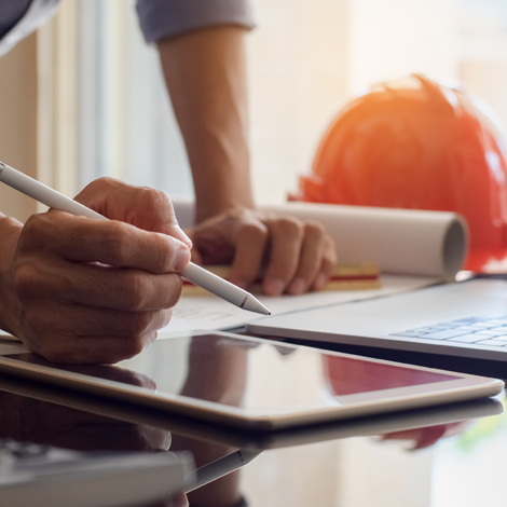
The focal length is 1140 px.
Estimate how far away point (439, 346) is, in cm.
66.8
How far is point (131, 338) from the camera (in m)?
0.630
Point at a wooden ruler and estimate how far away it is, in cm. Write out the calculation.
Pixel: (337, 279)
Edge pixels: (183, 284), (378, 275)
Apparent span = √((378 − 183)² + (284 − 275)²) = 195 px
Actual span ≈ 16.0 cm
Distance = focal length × actual span / apparent span = 1140 × 16.0 / 195 = 93.5 cm
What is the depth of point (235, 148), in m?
1.057
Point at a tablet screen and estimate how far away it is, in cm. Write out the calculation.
Pixel: (268, 373)
Edge pixels: (119, 364), (455, 377)
Apparent span = √((455 − 119)² + (377 − 364)²) = 336 px
Actual span ≈ 17.9 cm
Distance = focal length × actual span / apparent span = 1140 × 17.9 / 336 = 60.7 cm
